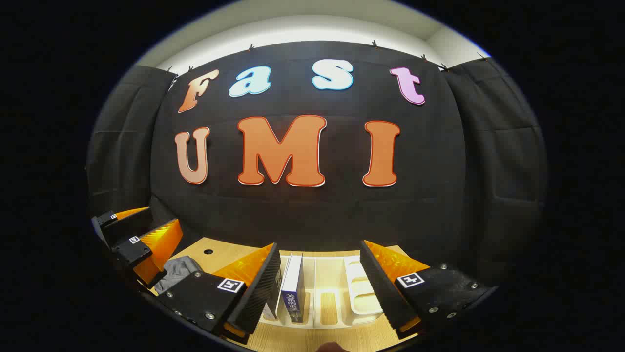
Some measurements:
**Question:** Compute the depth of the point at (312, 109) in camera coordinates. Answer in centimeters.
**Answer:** Approx. 56.6 cm

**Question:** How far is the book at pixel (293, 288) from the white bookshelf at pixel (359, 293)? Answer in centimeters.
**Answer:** Approx. 15.9 cm

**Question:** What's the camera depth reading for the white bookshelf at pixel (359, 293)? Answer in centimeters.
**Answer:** Approx. 25.3 cm

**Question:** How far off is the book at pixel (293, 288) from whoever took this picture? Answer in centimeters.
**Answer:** Approx. 21.3 cm

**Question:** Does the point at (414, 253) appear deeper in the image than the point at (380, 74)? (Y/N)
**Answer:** Y

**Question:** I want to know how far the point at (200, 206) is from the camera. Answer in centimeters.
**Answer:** Approx. 66.5 cm

